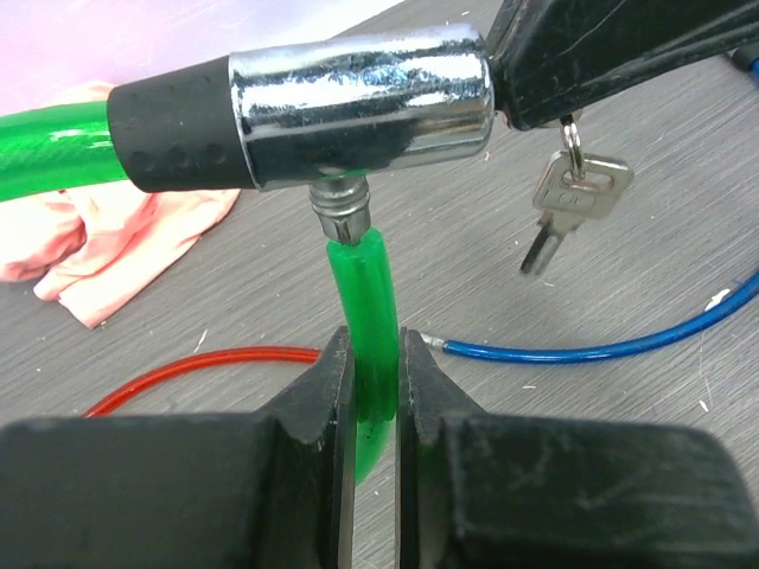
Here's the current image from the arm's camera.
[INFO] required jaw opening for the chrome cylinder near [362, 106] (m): 0.020
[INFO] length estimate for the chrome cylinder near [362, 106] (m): 0.038
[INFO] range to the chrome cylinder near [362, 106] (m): 0.066
